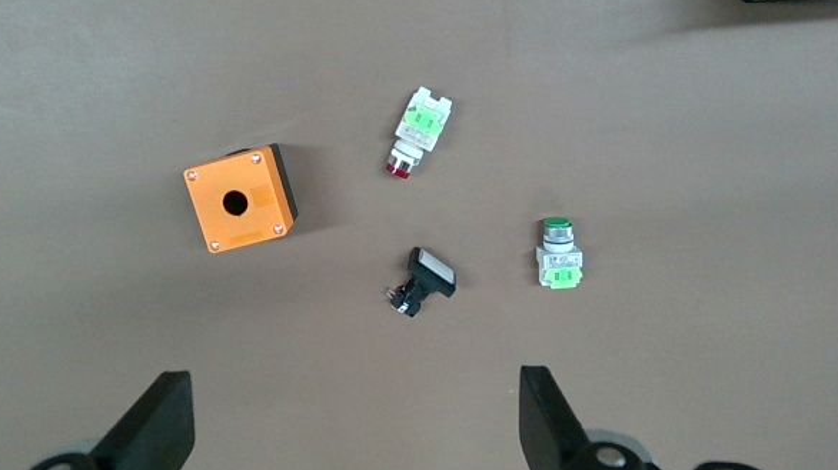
In end-effector terms, how much left/right and up/down until the tool tip points at the orange box located at <236, 200>? Use metres. Answer in JSON. Positive means right and down.
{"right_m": -0.128, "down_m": -0.009}

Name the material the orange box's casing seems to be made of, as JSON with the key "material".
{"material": "plastic"}

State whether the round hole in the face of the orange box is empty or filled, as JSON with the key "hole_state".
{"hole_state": "empty"}

What's the camera depth reading for the orange box located at <236, 200>? Use metres. Answer in JSON.
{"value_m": 0.482}

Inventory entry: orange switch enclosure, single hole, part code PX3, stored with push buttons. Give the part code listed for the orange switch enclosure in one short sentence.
The part code listed is PX3.

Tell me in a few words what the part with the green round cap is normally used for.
Pressing to operate an electrical control

